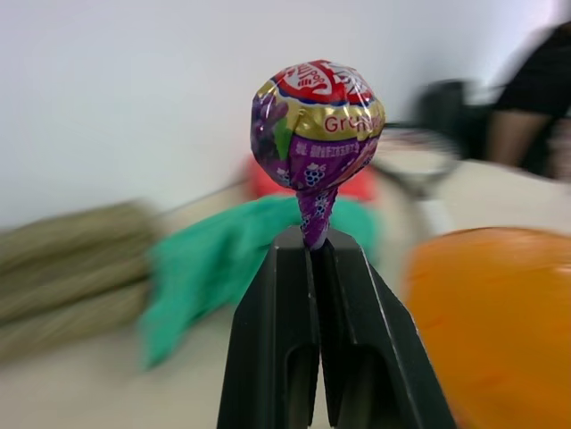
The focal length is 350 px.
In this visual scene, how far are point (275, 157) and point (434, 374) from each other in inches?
1.98

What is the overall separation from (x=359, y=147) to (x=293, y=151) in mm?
14

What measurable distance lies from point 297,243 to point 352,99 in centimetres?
3.3

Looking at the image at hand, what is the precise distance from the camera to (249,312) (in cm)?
6.5

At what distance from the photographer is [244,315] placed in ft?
0.214

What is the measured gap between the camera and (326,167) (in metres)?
0.073

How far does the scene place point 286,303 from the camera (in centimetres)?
6.4

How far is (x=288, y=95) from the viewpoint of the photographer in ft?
0.240

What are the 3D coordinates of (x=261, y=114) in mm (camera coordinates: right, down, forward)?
(-5, -22, 77)

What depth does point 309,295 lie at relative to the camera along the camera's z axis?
0.215ft

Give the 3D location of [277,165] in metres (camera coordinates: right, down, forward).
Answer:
(-0.002, -0.010, 0.076)

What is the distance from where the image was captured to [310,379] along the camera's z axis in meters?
0.061

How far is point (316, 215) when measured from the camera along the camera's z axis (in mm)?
79

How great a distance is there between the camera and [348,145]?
72 mm

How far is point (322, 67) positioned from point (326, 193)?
0.028 m

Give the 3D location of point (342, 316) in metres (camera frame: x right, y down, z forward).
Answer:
(0.010, 0.019, 0.063)
